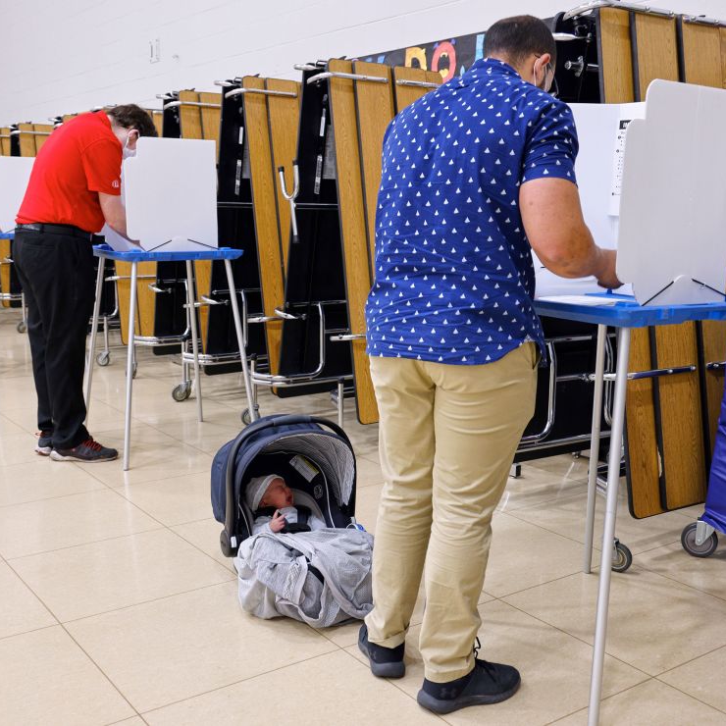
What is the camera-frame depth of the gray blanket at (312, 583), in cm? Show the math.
Edges: (236, 576), (371, 576)
True size across the view ≈ 34.1 cm
Size in the image = 371 - 236 = 135 px
Focal length ≈ 890 px
Distance from the camera = focal length * true size / size in the image = 890 * 34.1 / 135 = 224.8 cm
